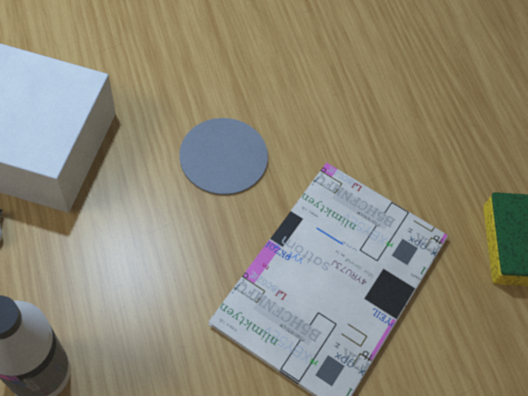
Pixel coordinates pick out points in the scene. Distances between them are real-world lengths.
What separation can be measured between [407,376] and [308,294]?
0.122 meters

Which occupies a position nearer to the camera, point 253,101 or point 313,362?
point 313,362

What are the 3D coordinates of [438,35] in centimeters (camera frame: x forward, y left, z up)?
(91.5, -21.4, 20.0)

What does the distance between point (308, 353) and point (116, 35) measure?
0.438 metres

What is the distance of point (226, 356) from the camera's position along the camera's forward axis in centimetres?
70.8

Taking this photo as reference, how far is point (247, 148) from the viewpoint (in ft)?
2.669

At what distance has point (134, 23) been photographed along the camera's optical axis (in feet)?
2.915

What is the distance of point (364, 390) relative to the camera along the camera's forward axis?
702 mm

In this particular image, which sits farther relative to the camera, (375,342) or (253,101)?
(253,101)

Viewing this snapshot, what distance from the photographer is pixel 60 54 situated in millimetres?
860

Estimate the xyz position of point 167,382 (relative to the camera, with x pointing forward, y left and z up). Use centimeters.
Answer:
(69.2, 9.0, -17.2)

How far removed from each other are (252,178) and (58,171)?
0.668ft

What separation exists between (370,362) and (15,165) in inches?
15.15

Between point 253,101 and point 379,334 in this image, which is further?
point 253,101

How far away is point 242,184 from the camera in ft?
2.598

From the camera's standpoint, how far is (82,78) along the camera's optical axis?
2.486 ft

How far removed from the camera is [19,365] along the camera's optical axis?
22.71 inches
